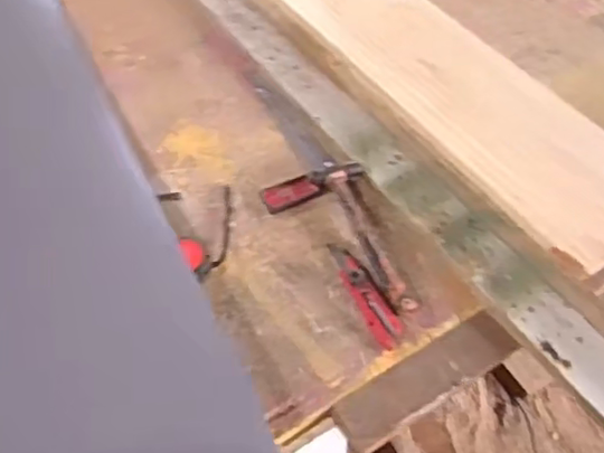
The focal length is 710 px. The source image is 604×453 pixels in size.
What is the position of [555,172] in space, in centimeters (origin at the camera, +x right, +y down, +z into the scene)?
(37.1, -7.9, 103.6)

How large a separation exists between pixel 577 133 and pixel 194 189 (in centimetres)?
58.3

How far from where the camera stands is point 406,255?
3.123ft

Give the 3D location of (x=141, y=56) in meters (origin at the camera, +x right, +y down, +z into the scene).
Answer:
(-0.271, -0.287, 1.190)

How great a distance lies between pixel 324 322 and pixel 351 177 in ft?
0.801

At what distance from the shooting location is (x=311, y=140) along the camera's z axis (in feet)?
3.510

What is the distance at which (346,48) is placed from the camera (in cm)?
122.4

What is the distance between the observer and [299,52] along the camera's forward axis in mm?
1193

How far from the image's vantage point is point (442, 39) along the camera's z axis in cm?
120.8

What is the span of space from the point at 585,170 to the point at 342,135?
0.360 meters

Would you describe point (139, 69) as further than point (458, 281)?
Yes

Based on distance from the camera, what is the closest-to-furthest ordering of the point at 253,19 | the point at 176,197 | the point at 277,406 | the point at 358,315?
the point at 277,406
the point at 358,315
the point at 176,197
the point at 253,19

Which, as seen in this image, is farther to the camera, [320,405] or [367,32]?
[367,32]

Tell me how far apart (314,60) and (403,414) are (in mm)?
609

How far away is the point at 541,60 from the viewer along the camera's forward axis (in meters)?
1.169

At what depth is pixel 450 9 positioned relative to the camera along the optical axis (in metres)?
1.322

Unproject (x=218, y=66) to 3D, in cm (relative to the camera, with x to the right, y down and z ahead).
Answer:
(-13.7, -26.2, 115.5)

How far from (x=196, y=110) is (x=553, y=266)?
588 millimetres

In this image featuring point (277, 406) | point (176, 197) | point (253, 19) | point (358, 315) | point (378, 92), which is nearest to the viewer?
point (277, 406)

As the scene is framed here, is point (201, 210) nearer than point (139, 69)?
Yes

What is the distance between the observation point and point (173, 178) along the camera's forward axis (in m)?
1.034

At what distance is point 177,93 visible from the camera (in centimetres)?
114.8

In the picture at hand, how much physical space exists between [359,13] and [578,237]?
588 mm
